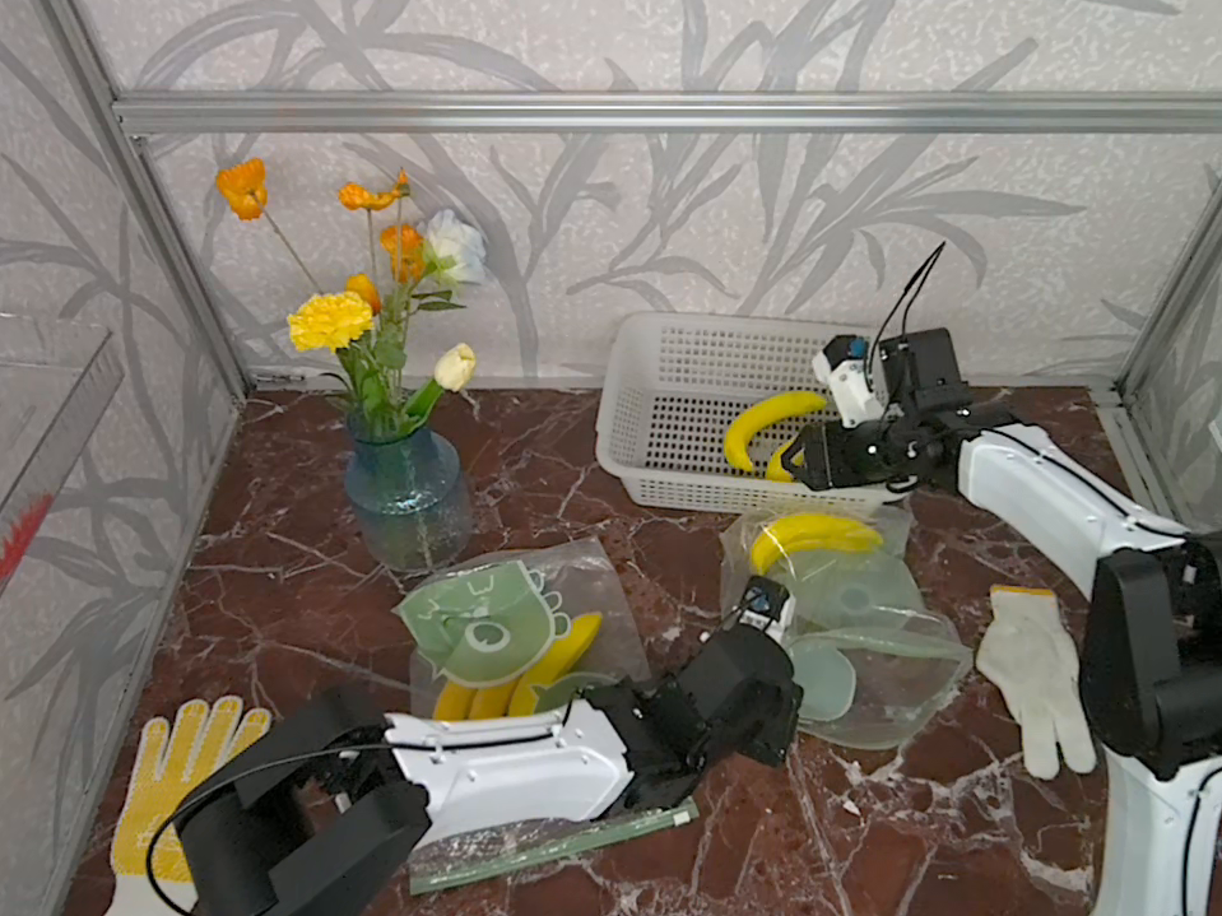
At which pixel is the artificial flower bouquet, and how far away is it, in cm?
(382, 403), 95.6 cm
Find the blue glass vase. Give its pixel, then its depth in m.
(408, 494), 0.971 m
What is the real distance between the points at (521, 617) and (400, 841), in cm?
50.9
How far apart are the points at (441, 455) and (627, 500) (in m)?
0.225
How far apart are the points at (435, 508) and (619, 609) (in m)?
0.224
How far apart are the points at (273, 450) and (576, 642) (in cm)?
49.2
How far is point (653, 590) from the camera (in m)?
1.037
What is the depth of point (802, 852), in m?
0.855
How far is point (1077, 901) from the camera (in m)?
0.831
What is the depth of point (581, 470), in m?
1.143
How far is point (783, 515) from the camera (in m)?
1.023
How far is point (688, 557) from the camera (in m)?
1.064
